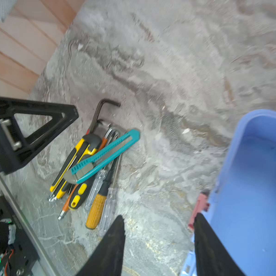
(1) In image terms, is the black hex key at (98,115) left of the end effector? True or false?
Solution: true
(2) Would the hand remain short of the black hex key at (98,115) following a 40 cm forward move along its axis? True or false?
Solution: false
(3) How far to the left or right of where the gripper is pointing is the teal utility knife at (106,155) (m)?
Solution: 0.091 m left
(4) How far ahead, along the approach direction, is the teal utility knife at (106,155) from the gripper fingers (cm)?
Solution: 18.6 cm
